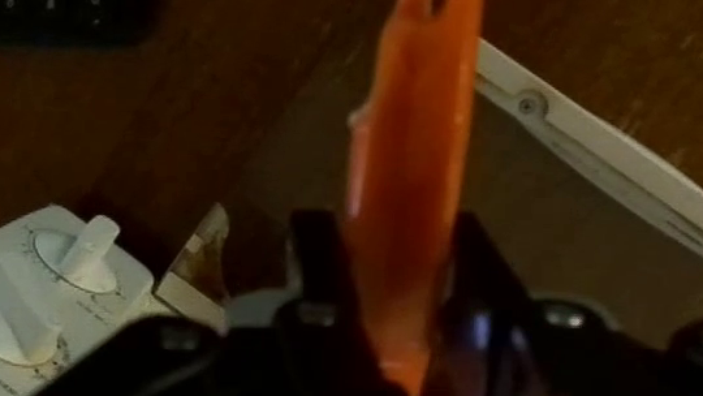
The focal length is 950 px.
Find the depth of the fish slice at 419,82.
about 6in
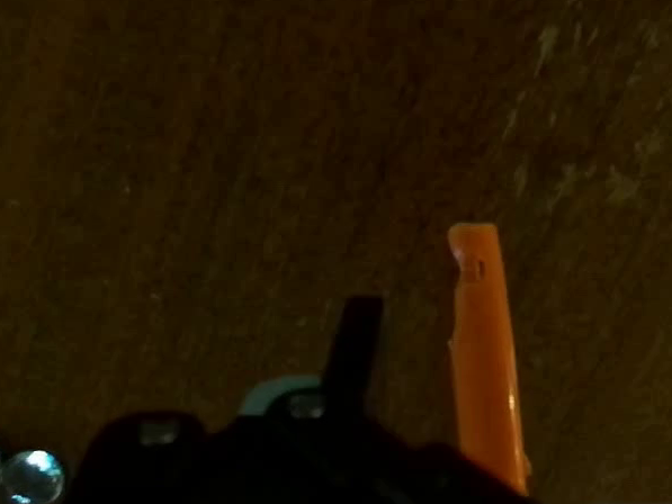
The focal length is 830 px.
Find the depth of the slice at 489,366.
about 8in
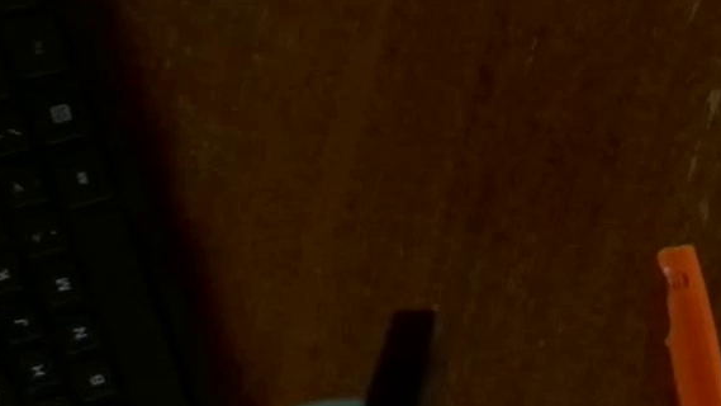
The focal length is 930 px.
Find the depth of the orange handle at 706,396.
about 12in
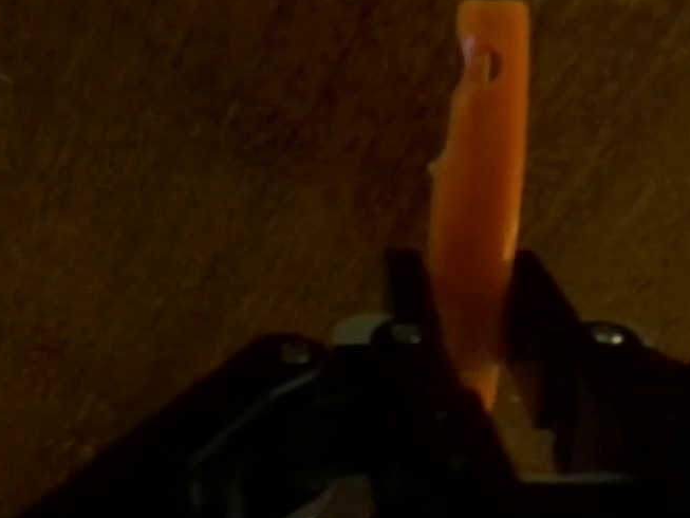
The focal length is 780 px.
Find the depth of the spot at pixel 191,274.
about 8in
